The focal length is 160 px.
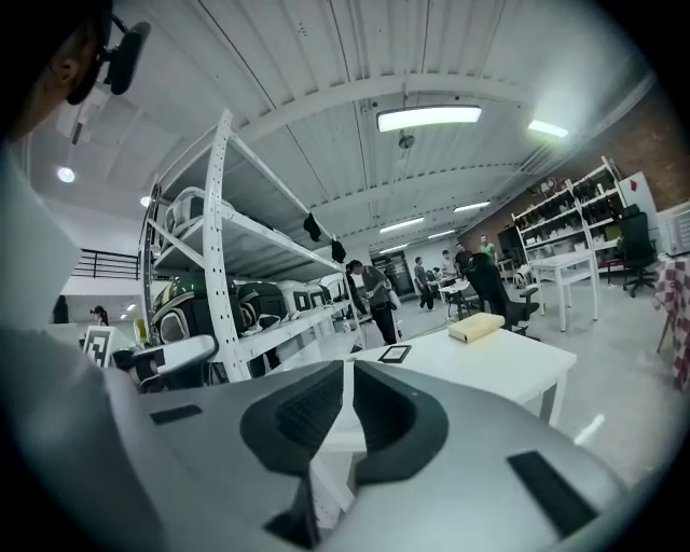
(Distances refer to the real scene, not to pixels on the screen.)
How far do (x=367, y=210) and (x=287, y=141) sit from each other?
2.305 meters

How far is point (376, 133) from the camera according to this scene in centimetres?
157.0

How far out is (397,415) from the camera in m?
0.063

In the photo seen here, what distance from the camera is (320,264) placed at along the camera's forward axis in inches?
56.03

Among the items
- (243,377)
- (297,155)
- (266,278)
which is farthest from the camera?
(297,155)

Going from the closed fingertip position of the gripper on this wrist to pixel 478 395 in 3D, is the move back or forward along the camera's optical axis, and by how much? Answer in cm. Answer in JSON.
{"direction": "back", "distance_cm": 5.6}

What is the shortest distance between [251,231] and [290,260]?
0.600 meters

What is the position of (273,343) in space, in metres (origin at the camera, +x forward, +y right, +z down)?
(0.487, -0.245, 0.211)

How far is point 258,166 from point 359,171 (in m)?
2.016

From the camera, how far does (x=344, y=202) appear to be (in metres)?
2.856

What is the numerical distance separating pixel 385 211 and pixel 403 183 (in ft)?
3.432

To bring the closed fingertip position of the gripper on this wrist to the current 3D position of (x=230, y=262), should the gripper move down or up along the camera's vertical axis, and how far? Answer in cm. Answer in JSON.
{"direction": "up", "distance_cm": 15.1}

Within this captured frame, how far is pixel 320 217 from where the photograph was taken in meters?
3.219

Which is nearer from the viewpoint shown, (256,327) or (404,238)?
(256,327)

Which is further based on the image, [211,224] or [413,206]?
[413,206]

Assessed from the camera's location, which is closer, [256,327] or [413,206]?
[256,327]

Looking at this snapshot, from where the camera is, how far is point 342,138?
157.5cm

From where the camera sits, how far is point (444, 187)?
295.2 cm

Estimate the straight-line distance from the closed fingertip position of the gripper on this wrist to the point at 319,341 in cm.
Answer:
197.6

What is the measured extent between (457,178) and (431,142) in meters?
1.188

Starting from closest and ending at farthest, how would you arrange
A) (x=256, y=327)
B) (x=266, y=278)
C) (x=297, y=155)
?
1. (x=256, y=327)
2. (x=266, y=278)
3. (x=297, y=155)

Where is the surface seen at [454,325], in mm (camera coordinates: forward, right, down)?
(679, 505, 217)

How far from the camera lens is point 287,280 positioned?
3.537 feet

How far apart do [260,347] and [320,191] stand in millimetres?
2673

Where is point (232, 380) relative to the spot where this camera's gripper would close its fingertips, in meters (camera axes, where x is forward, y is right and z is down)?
(0.203, -0.274, 0.192)

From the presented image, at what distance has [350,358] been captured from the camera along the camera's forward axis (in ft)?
2.586

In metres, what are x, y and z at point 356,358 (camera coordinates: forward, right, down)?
(0.771, 0.042, 0.399)
